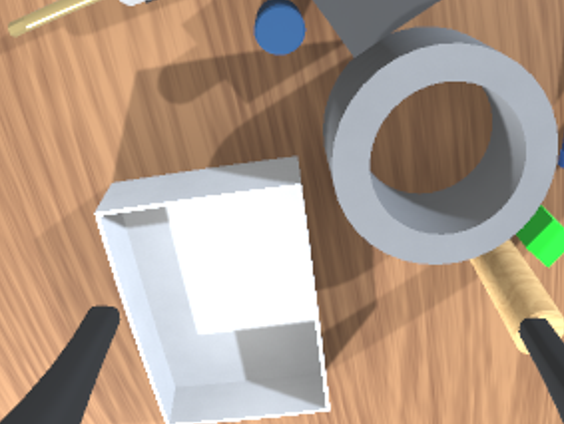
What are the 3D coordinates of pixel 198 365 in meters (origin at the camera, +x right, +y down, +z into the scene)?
(-0.054, 0.099, 0.370)

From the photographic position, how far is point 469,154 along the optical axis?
31.3cm

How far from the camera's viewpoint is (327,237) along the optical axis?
0.334m

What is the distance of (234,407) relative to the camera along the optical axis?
13.99 inches

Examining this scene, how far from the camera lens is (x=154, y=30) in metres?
0.280

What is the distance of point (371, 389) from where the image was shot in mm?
386

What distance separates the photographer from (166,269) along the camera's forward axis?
1.108 feet

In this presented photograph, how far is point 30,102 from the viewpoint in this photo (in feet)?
0.964

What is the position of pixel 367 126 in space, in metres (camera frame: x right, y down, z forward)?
(0.037, -0.038, 0.255)

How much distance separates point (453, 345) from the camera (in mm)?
371

